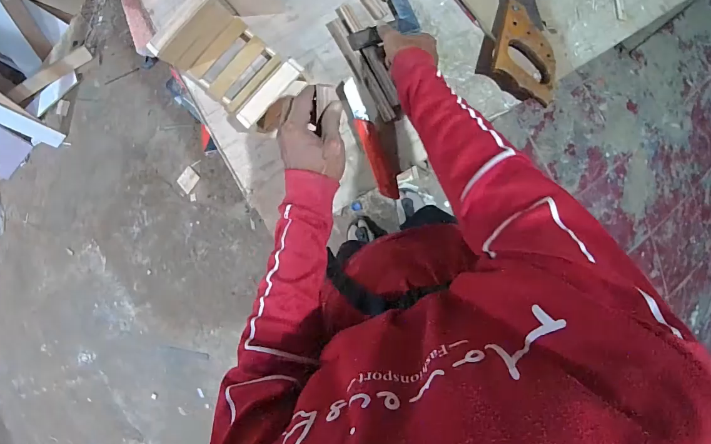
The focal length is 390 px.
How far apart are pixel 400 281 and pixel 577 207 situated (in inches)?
8.58

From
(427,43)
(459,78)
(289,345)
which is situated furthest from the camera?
(459,78)

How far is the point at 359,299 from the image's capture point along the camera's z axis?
44.5 cm

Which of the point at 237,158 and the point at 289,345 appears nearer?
the point at 289,345

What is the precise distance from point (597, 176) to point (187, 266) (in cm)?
157.6

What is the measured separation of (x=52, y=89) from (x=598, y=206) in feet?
7.668

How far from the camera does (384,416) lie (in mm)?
228

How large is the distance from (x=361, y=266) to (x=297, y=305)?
147 mm

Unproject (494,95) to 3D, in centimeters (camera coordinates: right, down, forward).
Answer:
(22.9, -19.9, 56.9)

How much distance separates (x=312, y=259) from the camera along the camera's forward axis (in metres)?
0.420

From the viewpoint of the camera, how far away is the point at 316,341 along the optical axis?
0.381 meters

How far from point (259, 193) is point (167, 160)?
0.982m

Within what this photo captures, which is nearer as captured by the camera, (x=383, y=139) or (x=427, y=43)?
(x=427, y=43)

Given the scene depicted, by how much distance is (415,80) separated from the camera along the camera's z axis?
0.436m

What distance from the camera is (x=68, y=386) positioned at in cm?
149.3

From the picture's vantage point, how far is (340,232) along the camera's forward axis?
4.329 ft

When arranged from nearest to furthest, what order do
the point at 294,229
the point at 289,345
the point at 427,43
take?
the point at 289,345
the point at 294,229
the point at 427,43

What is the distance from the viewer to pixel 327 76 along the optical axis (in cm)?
57.3

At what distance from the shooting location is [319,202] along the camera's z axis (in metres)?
0.416

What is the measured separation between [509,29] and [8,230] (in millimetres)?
2369

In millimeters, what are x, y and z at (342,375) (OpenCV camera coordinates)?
(-8, 125, 297)

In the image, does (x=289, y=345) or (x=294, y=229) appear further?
(x=294, y=229)

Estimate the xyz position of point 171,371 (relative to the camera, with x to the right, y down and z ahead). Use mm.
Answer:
(-790, 674, 1471)
